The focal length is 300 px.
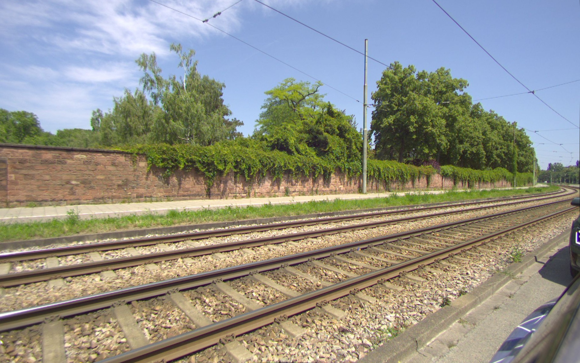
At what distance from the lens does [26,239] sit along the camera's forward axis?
606 centimetres

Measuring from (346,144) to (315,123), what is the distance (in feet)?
8.81

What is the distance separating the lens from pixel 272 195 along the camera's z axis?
17.5 m

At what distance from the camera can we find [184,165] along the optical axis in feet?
46.0

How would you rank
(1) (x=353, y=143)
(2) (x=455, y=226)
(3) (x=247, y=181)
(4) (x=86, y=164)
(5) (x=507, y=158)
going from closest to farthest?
1. (2) (x=455, y=226)
2. (4) (x=86, y=164)
3. (3) (x=247, y=181)
4. (1) (x=353, y=143)
5. (5) (x=507, y=158)

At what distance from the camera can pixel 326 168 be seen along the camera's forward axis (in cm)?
2046

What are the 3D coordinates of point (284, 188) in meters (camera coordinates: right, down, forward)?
(-0.09, 0.60, 18.26)

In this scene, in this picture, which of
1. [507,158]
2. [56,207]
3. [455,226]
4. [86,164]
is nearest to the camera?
[455,226]

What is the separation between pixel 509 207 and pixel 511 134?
67001 mm

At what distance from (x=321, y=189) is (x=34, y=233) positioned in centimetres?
1612

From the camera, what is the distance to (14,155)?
10.3 metres

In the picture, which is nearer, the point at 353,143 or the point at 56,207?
the point at 56,207

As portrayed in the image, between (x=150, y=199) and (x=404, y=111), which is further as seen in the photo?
(x=404, y=111)

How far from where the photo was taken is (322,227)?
9.58m

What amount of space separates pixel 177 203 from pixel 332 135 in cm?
1218

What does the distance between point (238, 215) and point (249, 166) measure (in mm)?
6978

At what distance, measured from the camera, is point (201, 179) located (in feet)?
47.9

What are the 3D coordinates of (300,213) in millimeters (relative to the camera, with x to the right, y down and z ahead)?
(510, 1219, 10804)

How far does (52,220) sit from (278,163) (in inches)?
454

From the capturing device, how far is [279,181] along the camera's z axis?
58.8 feet

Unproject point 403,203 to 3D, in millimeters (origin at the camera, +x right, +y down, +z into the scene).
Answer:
(6036, 1259, 15404)

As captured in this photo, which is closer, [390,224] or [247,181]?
[390,224]

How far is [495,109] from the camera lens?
199 feet
